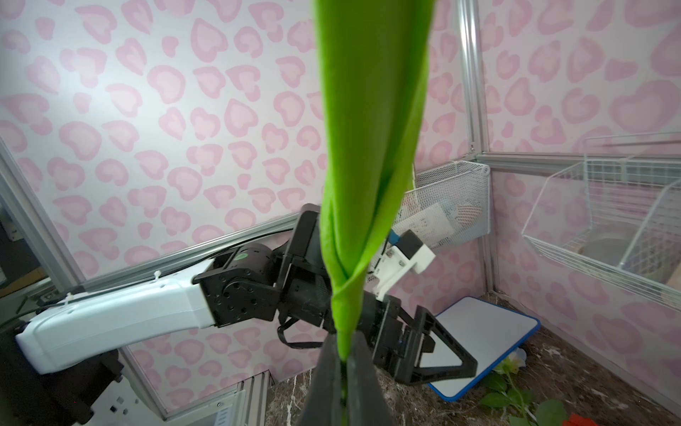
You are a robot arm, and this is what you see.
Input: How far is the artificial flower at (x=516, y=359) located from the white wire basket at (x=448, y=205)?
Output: 33.6 centimeters
